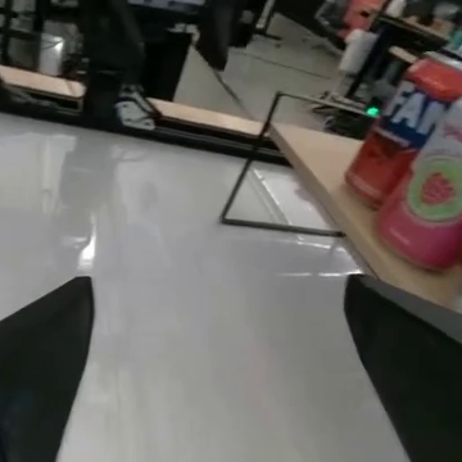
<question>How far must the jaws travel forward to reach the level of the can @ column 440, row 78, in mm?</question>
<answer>226 millimetres in the pointing direction.</answer>
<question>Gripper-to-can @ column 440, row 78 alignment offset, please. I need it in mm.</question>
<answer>Go 176 millimetres to the right and 53 millimetres up.</answer>
